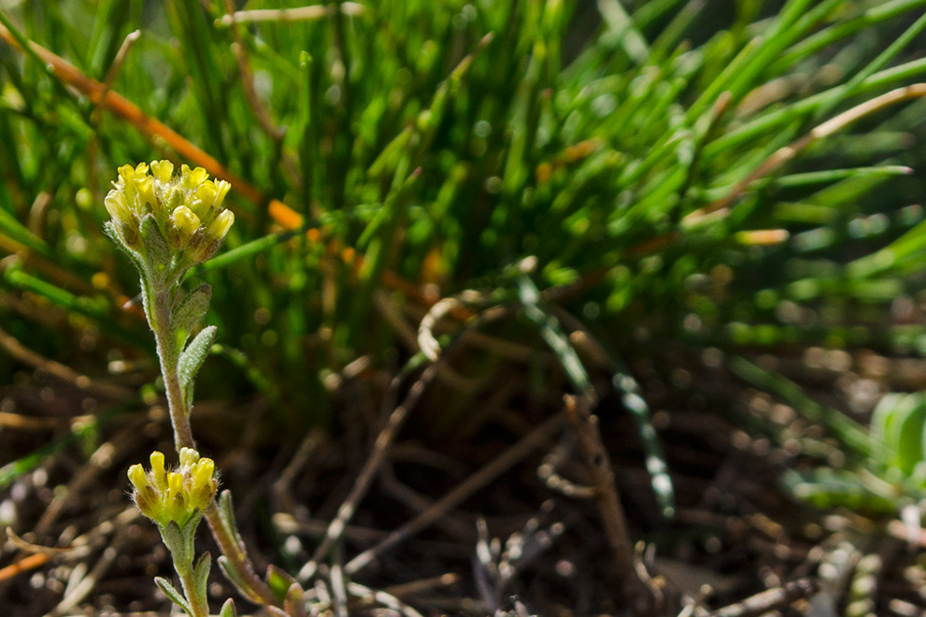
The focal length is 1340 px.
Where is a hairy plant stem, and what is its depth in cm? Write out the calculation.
Location: (186, 432)
Opposite edges: (142, 284), (267, 604)
Span in pixels = sqrt((267 - 142)**2 + (604 - 284)**2) = 344 px
Real span ~ 3.3 cm
Depth = focal length * real span / span in pixels = 1340 * 3.3 / 344 = 12.9 cm
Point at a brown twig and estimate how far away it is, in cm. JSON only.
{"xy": [611, 509], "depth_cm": 16.2}
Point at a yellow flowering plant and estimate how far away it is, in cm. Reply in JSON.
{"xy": [185, 492], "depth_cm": 12.2}
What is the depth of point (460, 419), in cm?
20.3
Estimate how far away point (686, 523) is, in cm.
19.1
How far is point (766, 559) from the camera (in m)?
0.184
